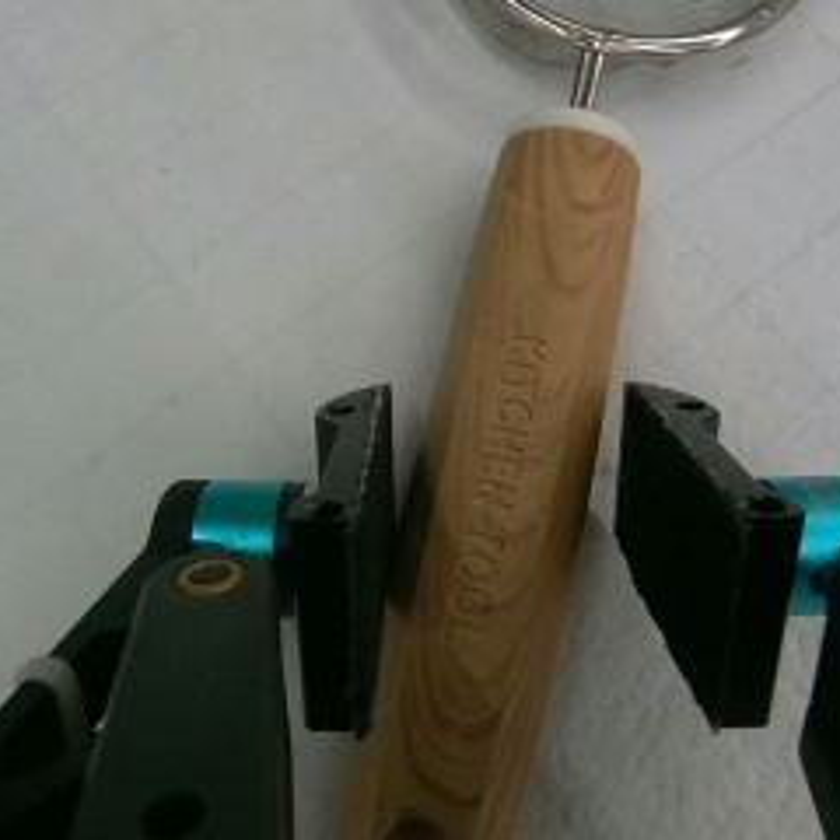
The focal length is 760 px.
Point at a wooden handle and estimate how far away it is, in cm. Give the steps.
Position in the image: (498, 484)
Edges: (416, 473), (587, 509)
Size in the image = sqrt((587 - 416)**2 + (509 - 473)**2) = 175 px
Real size ~ 2.0 cm
Depth = focal length * real size / size in the image = 760 * 2.0 / 175 = 8.7 cm
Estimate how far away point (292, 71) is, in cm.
12.9
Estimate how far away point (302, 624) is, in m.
0.067
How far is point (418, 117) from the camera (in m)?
0.127
